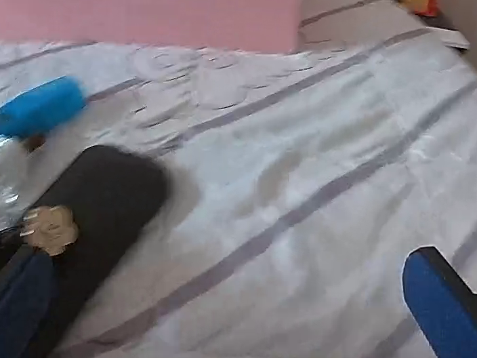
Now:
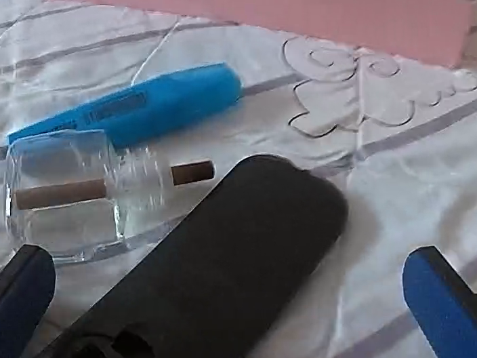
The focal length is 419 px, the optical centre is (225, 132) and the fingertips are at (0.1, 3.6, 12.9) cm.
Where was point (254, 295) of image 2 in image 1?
[87, 254]
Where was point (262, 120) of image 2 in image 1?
[106, 119]
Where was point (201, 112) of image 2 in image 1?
[55, 119]
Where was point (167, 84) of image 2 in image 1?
[25, 100]
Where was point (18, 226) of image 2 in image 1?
out of view
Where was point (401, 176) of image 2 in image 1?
[226, 148]
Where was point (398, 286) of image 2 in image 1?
[218, 240]
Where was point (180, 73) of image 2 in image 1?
[35, 89]
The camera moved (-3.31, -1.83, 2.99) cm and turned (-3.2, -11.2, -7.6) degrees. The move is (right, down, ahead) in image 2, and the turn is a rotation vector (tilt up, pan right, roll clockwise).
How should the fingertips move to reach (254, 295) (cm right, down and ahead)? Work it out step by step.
Same point in image 1: (87, 254)
Lens distortion: too large to triangulate
Estimated depth ≈ 11.5 cm
Right of the camera ≈ 0.8 cm
Down from the camera ≈ 4.7 cm
From the fingertips = (right, down, depth) − fingertips = (0.8, 4.7, 11.5) − (0.1, 3.6, 12.9) = (0.7, 1.1, -1.4) cm
Between the fingers? yes
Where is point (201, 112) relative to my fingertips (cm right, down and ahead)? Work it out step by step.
Same point in image 1: (55, 119)
Lens distortion: too large to triangulate
Estimated depth ≈ 17.7 cm
Right of the camera = (x − centre x) × depth / focal length = (201 − 225) × 17.7 / 419 = -1.0 cm
Down from the camera = (y − centre y) × depth / focal length = (112 − 132) × 17.7 / 419 = -0.8 cm
From the fingertips = (right, down, depth) − fingertips = (-1.0, -0.8, 17.7) − (0.1, 3.6, 12.9) = (-1.1, -4.4, 4.8) cm
Between the fingers? no
